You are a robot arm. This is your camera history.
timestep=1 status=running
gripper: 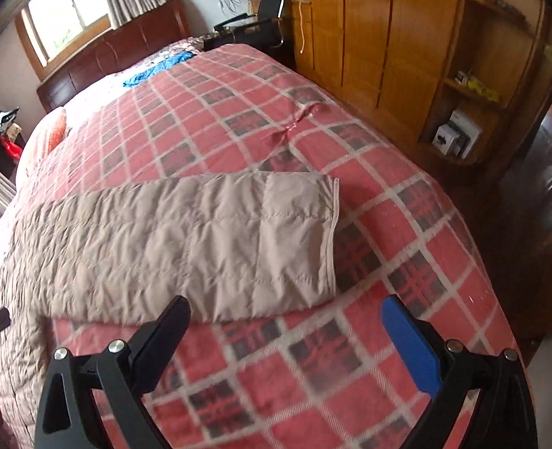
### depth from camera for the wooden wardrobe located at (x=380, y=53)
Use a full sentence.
The wooden wardrobe located at (x=380, y=53) lies at roughly 93.7 cm from the camera.

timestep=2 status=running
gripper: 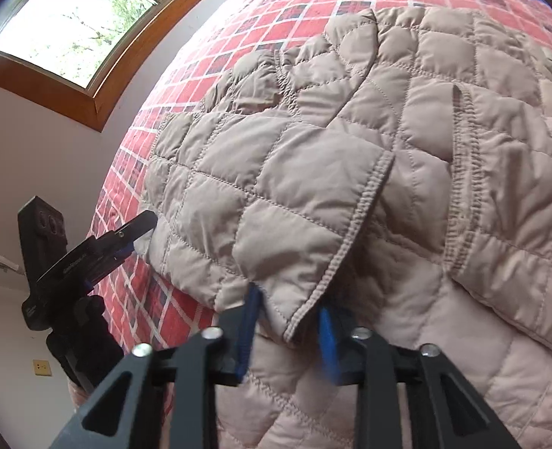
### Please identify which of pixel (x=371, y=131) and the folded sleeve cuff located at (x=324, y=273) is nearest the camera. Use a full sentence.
Of pixel (x=371, y=131) and the folded sleeve cuff located at (x=324, y=273), nearest the camera position is the folded sleeve cuff located at (x=324, y=273).

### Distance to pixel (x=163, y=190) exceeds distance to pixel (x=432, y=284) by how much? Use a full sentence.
The additional distance from the camera to pixel (x=163, y=190), beyond pixel (x=432, y=284), is 10.6 cm.

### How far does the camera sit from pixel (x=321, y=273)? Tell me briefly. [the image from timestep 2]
In camera coordinates, pixel (x=321, y=273) has a depth of 10.2 cm.

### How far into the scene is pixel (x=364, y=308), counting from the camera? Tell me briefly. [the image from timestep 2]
The camera is separated from pixel (x=364, y=308) by 11.3 cm.

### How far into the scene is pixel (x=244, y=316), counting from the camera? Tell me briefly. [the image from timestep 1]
The camera is separated from pixel (x=244, y=316) by 17.4 cm.

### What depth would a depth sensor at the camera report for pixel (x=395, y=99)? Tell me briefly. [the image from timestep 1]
The z-distance from the camera to pixel (x=395, y=99) is 104.4 cm.

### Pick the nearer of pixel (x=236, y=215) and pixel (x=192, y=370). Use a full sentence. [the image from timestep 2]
Out of pixel (x=236, y=215) and pixel (x=192, y=370), closest to the camera is pixel (x=192, y=370).

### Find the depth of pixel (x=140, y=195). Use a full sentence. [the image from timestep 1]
Seen from the camera, pixel (x=140, y=195) lies at a depth of 23.7 cm.

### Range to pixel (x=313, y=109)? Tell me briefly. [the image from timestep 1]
The camera is separated from pixel (x=313, y=109) by 27.7 cm.

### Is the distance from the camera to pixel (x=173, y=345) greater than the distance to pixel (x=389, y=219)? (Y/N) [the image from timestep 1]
N

